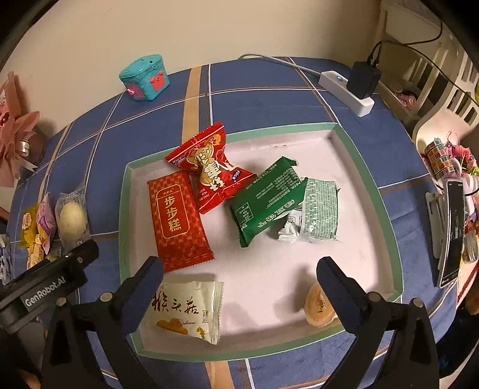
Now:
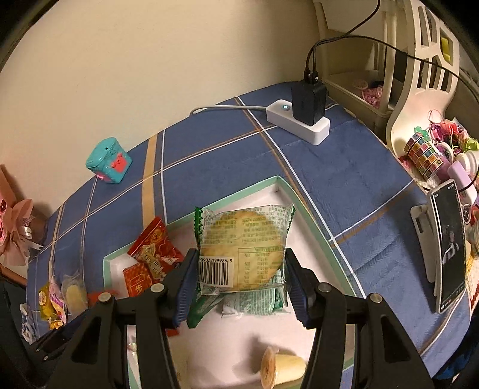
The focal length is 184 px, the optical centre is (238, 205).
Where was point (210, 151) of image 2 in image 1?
[263, 90]
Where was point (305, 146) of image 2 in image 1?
[351, 113]
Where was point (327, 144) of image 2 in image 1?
[368, 119]
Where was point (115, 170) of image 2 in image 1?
[152, 86]
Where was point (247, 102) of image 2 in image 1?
[299, 64]
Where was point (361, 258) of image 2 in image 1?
[392, 213]
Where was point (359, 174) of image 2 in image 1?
[391, 150]
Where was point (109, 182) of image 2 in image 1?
[139, 98]
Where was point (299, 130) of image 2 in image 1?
[349, 99]
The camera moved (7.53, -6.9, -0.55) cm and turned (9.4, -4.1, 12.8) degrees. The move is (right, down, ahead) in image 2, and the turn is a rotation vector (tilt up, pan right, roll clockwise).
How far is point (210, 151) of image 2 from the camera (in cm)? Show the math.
Match in image 1: (263, 90)
Lens distortion: too large to triangulate
Estimated depth: about 31.3 cm
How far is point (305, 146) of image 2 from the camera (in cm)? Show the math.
Match in image 1: (351, 113)
Lens distortion: too large to triangulate
Estimated depth: about 27.1 cm
